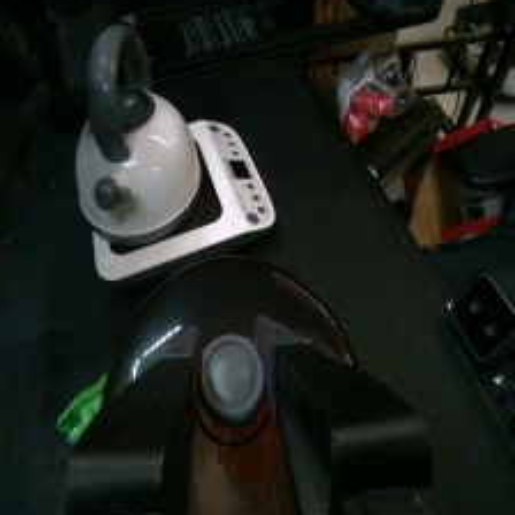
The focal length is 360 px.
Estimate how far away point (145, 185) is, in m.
0.331
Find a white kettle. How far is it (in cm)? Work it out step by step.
Location: (139, 166)
Edge pixels: (81, 135), (189, 135)
Size in the image = 189 − 81 = 108 px
True size ≈ 10.3 cm
Depth = focal length × true size ÷ size in the image = 360 × 10.3 ÷ 108 = 34.3 cm
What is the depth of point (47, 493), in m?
0.278
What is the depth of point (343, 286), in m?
0.364
